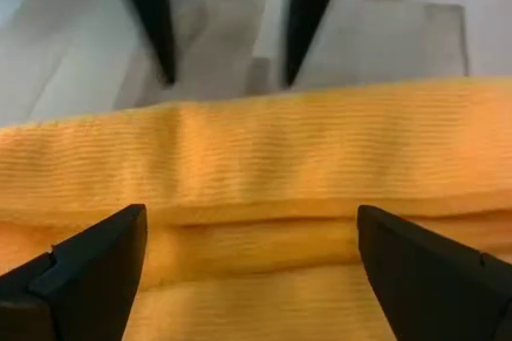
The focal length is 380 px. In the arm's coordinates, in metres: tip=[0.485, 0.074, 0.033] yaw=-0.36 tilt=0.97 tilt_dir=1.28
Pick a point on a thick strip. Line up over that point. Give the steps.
Thick strip: pixel (248, 157)
Going straight down, the gripper lands at: (252, 221)
Error right in the picture ≈ 0.000 m
Error up in the picture ≈ 0.020 m
Picture right, in the arm's axes = (cos(yaw), sin(yaw)) = (cos(-0.36), sin(-0.36)) = (0.936, -0.352)
Picture up, in the arm's axes = (-sin(yaw), cos(yaw)) = (0.352, 0.936)
Move = error right × picture right + error up × picture up = 0.000 × (0.936, -0.352) + 0.020 × (0.352, 0.936) = (0.007, 0.019) m
Goal = tip + move = (0.485, 0.074) + (0.007, 0.019) = (0.492, 0.093) m
Distance to move = √(0.007² + 0.019²) = 0.02025 m
Lined up to begin with (within 0.02 m)? 0.02025 ≥ 0.02, so no
